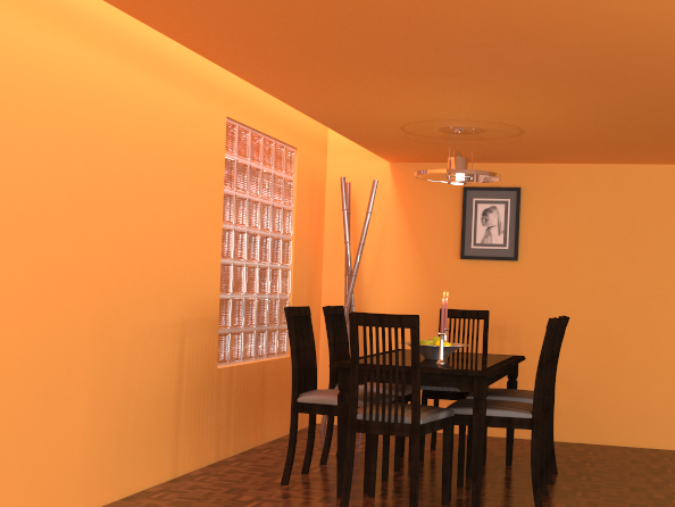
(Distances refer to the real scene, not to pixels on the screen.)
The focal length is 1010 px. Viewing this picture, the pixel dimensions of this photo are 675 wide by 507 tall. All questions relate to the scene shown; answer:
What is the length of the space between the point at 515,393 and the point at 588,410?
58.0 inches

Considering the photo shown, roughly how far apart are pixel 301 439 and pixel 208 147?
1.93 m

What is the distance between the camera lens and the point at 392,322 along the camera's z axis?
3842mm

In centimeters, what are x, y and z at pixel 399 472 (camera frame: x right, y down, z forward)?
(30, 107, 489)

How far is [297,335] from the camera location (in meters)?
4.59

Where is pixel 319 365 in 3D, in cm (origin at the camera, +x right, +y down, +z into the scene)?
(-11, 73, 658)

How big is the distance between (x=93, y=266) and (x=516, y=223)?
3145 mm

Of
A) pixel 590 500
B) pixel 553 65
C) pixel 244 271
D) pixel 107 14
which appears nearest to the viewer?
pixel 553 65

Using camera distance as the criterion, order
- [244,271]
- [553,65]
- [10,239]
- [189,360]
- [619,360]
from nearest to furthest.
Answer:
[10,239]
[553,65]
[189,360]
[244,271]
[619,360]

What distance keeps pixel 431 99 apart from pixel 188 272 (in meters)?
1.35

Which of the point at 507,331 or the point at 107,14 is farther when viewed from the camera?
the point at 507,331

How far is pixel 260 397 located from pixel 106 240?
6.26 feet

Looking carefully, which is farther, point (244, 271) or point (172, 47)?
point (244, 271)

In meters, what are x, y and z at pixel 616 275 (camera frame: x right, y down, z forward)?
(1.70, 0.13, 6.07)

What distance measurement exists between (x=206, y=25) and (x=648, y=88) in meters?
1.74

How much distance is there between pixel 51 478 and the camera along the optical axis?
360cm

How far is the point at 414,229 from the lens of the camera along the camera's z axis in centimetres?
645

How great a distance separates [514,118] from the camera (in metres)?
4.72

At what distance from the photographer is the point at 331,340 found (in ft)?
16.6

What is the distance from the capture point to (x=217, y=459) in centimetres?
502

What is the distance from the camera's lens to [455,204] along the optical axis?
638 cm

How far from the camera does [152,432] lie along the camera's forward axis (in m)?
4.34

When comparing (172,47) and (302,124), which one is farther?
(302,124)
